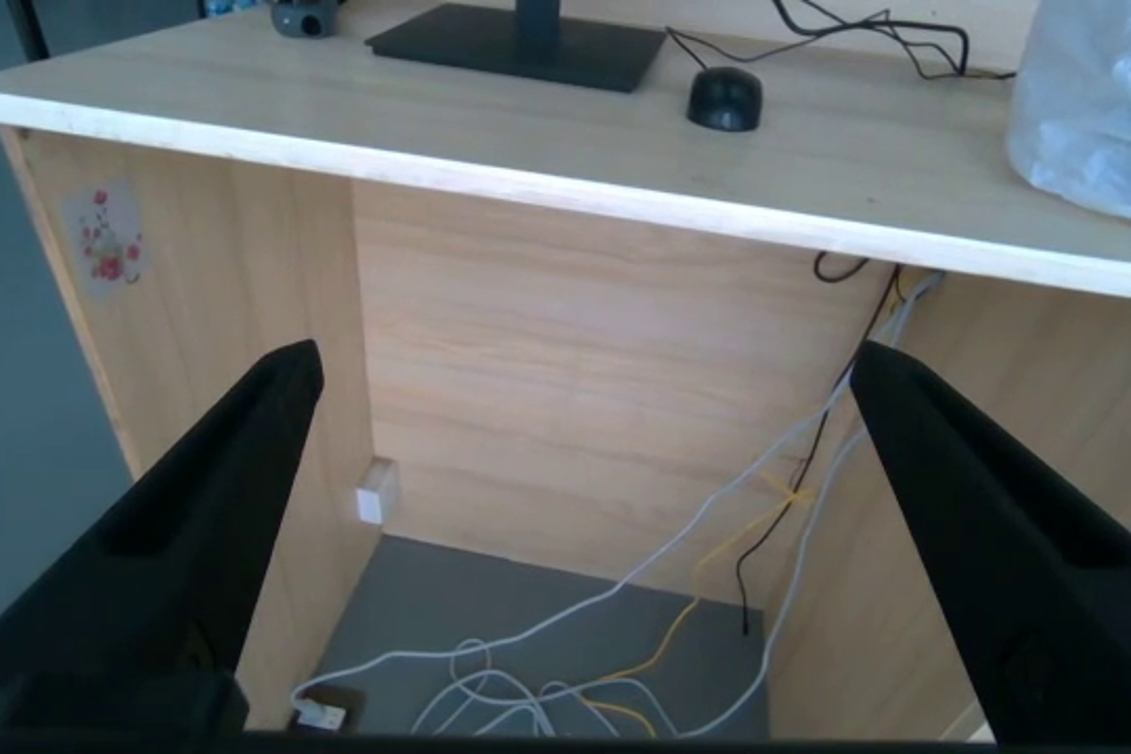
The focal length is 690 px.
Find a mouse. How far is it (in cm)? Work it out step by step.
Location: (725, 86)
Edge pixels: (690, 99), (761, 99)
Size in the image = 761 - 690 = 71 px
Actual size ~ 4.8 cm
Depth = focal length * actual size / size in the image = 690 * 4.8 / 71 = 46.6 cm
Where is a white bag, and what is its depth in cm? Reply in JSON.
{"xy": [1113, 93], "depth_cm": 36.5}
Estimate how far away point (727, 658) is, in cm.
114.9
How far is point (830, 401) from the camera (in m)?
0.929
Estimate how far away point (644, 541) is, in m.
1.195
